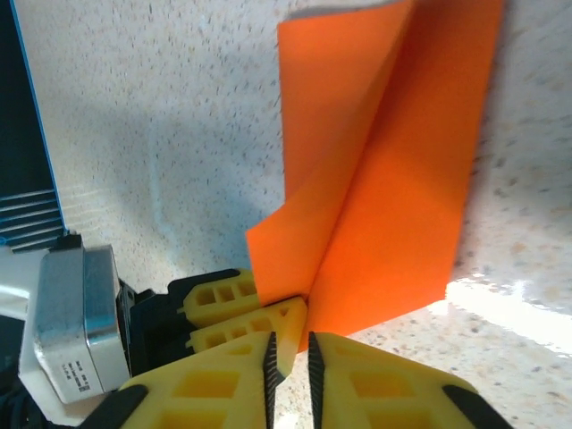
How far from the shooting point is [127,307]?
186mm

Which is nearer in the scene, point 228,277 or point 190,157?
point 228,277

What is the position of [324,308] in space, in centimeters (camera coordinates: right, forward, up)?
(1.9, 18.0, -4.7)

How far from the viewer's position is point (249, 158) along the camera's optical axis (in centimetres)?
20.3

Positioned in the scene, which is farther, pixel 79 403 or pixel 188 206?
pixel 188 206

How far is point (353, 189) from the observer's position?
15.2cm

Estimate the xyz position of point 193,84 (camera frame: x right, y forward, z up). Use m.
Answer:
(-0.060, 0.224, 0.086)

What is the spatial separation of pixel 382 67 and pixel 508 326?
4.15 inches

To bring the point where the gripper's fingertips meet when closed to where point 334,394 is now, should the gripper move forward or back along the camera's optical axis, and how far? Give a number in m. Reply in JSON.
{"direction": "back", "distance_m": 0.034}

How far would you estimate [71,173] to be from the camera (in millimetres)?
487

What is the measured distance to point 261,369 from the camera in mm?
69

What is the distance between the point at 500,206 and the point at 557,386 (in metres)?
0.07

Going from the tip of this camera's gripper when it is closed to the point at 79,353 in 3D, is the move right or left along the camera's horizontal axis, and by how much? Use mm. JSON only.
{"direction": "left", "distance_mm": 67}

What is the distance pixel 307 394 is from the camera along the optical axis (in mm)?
222

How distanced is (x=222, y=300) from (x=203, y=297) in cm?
1.0

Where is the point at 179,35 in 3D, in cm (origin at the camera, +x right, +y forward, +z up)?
(-6.9, 22.3, 11.7)

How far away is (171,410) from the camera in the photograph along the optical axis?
56 mm

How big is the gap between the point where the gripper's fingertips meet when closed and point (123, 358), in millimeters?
64

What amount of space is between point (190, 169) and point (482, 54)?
0.20m

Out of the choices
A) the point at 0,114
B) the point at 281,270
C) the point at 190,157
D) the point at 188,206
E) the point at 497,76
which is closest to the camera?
the point at 497,76

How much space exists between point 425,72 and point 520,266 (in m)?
0.07

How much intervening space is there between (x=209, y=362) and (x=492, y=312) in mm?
107

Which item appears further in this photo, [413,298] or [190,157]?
[190,157]

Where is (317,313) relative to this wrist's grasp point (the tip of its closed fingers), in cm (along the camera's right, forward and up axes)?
(1.5, 9.1, -1.5)

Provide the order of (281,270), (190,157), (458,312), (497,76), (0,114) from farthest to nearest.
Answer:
(0,114)
(190,157)
(281,270)
(458,312)
(497,76)

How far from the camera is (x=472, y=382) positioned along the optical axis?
140 mm

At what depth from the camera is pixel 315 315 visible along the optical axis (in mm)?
186
